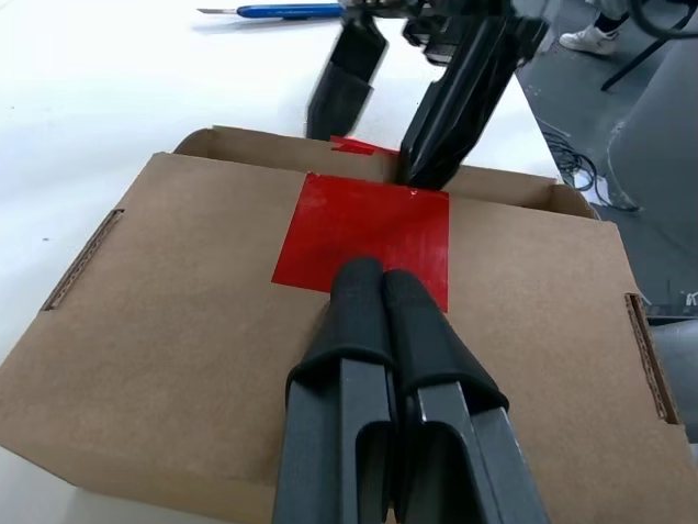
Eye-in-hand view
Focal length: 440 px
Question: How far back from the lens is the spot at (626, 315)?
Answer: About 113 mm from the camera.

Question: Would you say the red tape at (364, 224) sits under 200 mm away from the camera? Yes or no?
Answer: yes

Question: Looking at this photo, what's the depth of the spot at (240, 219)?
Answer: Its depth is about 128 mm.

Question: Depth to the spot at (369, 169), please.
Answer: 178 mm, roughly.

Question: So how far is the spot at (369, 169) from the red tape at (364, 224)?
Answer: About 57 mm, straight-line.

